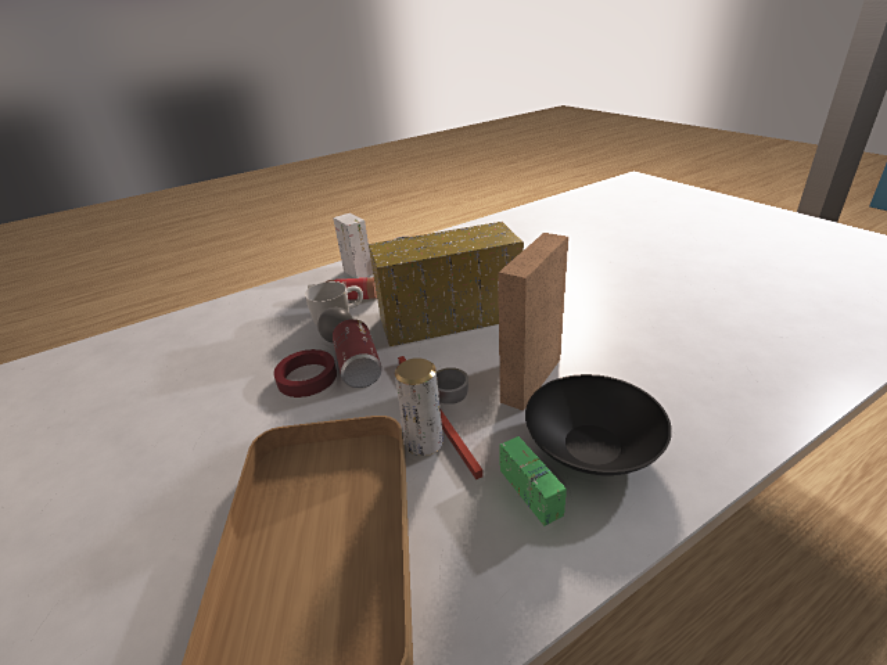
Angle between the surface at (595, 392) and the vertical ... 45°
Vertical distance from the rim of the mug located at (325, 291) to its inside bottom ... 2.3 inches
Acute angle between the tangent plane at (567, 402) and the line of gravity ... 51°
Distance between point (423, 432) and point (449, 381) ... 6.4 inches
